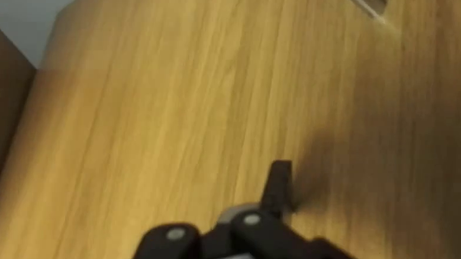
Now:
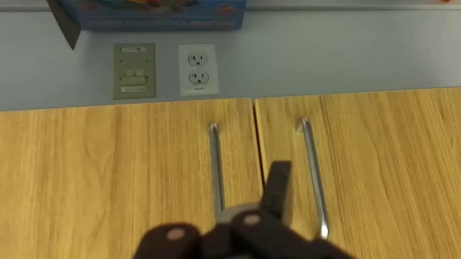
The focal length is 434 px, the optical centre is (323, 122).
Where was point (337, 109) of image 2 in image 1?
out of view
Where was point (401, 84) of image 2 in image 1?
out of view
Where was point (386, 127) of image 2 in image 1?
out of view
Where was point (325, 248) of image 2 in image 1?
on the gripper
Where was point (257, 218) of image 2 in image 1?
on the gripper
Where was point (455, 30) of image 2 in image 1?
out of view
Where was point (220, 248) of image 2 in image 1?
on the gripper
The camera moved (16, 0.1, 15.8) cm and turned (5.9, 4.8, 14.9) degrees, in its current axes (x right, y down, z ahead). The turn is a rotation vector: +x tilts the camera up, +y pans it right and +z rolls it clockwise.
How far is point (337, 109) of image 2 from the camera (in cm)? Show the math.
Match in image 1: out of view, so can't triangulate
Depth: about 41.9 cm
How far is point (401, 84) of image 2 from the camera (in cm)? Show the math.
Match in image 1: out of view, so can't triangulate
Depth: about 91.5 cm
